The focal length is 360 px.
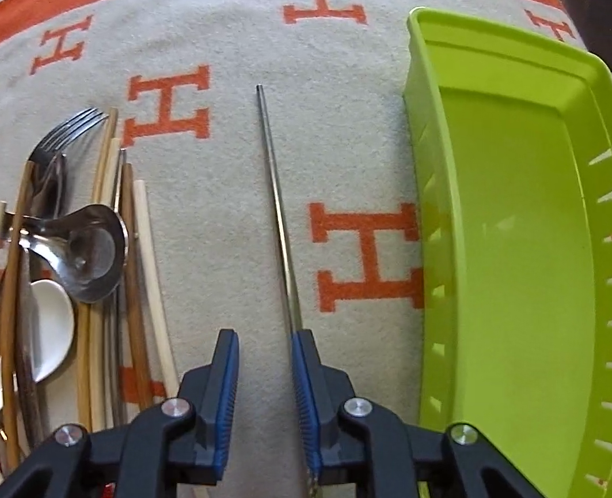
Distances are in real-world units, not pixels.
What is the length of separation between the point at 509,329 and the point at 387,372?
6.0 cm

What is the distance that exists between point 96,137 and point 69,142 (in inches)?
0.63

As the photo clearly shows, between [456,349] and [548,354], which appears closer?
[456,349]

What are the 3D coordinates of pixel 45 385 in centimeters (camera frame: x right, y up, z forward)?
(-12.9, -7.0, 13.2)

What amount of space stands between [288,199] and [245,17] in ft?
0.371

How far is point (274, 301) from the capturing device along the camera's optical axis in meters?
0.141

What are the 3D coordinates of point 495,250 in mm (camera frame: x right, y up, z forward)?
(86, -1, 143)

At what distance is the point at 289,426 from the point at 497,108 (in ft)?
0.599

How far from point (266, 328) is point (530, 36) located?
17.8 cm

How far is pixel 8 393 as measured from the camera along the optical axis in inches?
4.46

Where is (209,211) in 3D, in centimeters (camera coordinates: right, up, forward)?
(-4.1, 1.6, 14.7)

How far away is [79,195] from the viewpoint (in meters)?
0.148

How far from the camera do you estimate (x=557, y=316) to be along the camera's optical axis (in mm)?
138

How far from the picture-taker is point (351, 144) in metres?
0.152

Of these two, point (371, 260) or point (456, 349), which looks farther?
point (371, 260)

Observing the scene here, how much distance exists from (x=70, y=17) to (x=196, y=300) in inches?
8.96

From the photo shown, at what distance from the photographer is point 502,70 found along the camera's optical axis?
0.453 ft

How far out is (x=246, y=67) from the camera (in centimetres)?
15.9

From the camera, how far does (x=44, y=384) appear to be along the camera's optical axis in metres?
0.132

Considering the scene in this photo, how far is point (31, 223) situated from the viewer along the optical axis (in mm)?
133
